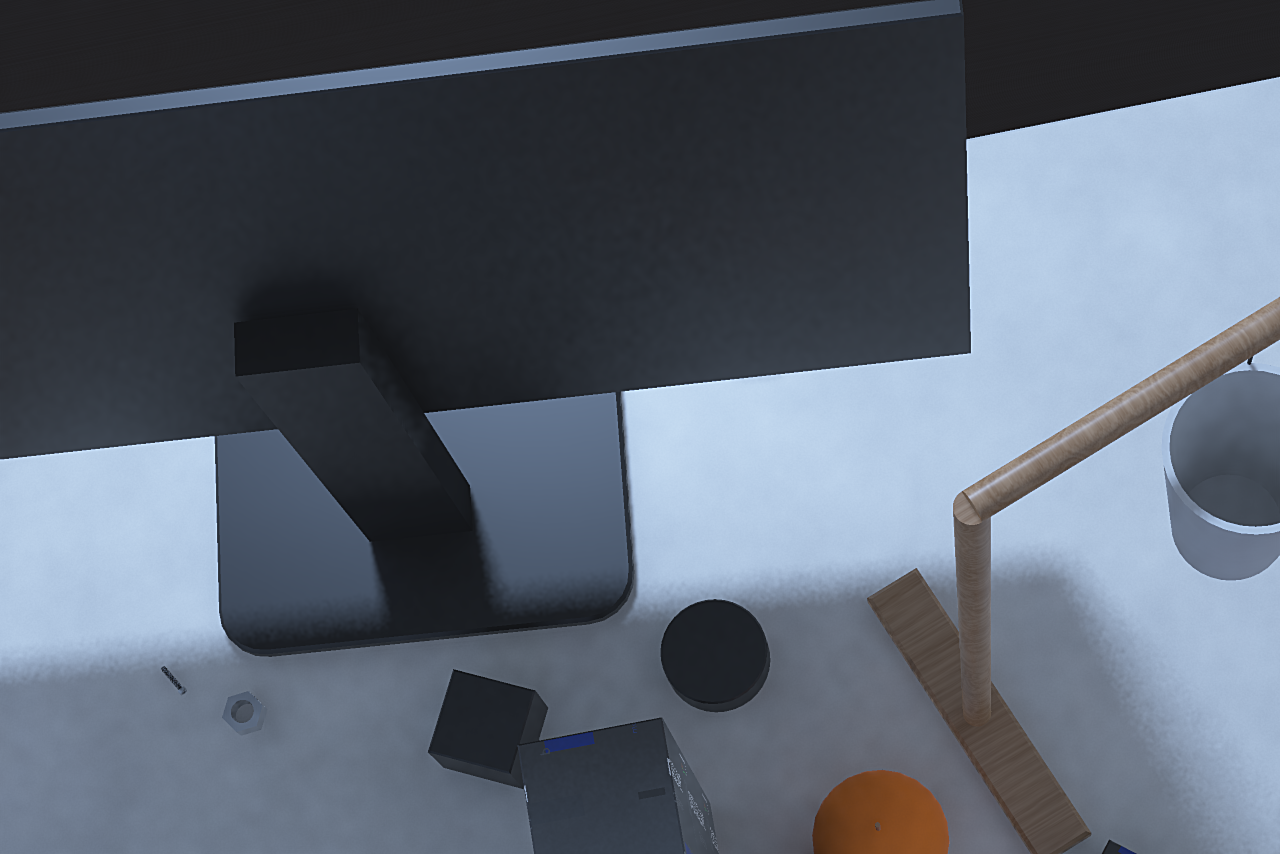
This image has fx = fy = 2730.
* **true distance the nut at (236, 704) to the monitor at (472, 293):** 0.34 meters
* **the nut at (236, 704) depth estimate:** 1.42 meters
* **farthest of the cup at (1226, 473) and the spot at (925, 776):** the spot at (925, 776)
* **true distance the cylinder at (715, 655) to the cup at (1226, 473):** 0.33 meters
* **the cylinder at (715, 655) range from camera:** 1.38 meters
